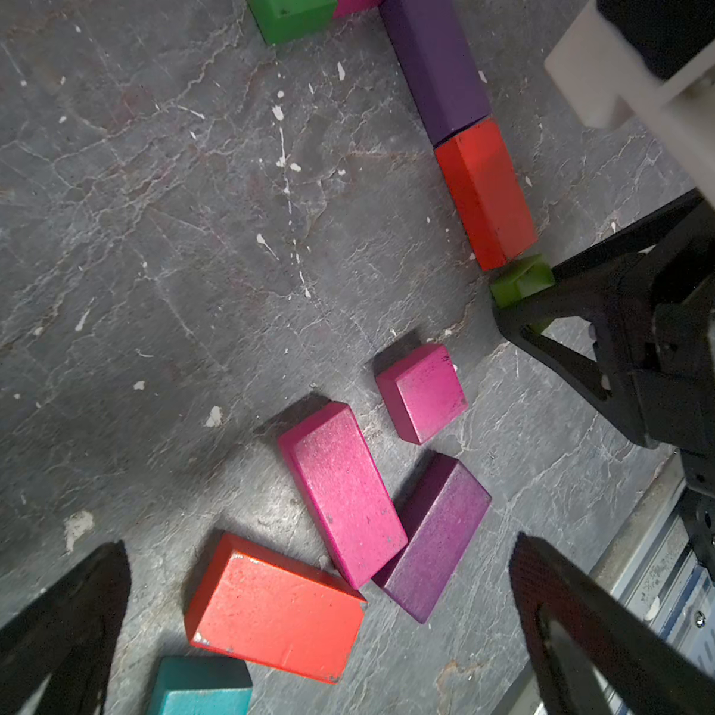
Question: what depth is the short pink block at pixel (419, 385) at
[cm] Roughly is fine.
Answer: 17 centimeters.

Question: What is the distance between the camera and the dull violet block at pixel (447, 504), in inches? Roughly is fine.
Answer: 7 inches.

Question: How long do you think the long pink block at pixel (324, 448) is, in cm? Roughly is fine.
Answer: 6 centimeters.

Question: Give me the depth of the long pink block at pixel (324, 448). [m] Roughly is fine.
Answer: 0.15 meters.

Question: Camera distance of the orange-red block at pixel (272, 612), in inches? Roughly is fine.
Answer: 5 inches.

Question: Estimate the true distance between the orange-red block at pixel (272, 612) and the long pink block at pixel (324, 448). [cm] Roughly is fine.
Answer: 5 centimeters.

